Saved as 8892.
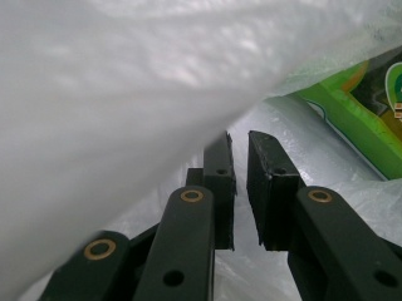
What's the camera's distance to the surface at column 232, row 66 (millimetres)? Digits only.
141
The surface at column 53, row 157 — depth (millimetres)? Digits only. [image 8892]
93
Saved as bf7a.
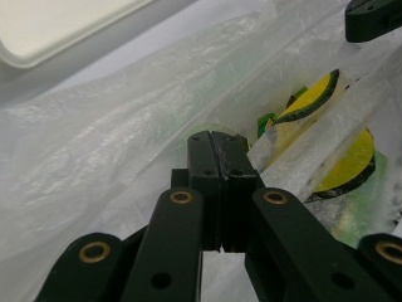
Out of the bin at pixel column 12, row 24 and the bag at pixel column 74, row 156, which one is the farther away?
bin
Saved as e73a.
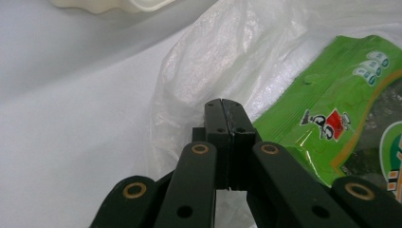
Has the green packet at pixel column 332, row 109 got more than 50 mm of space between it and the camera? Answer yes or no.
Yes
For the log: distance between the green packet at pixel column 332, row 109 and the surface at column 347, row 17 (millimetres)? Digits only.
110
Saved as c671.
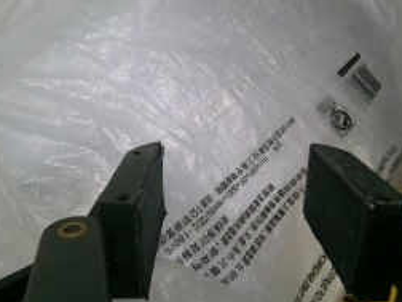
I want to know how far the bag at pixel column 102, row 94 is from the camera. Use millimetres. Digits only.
140
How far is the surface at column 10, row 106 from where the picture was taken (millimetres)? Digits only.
123
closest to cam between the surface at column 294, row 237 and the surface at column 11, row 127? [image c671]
surface at column 11, row 127
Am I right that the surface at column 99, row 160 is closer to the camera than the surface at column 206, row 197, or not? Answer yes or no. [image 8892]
No
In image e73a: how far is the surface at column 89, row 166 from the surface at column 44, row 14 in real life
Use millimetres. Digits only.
94
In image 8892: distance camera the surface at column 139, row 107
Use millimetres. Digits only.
112
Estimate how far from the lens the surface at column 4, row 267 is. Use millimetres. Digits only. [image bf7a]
98
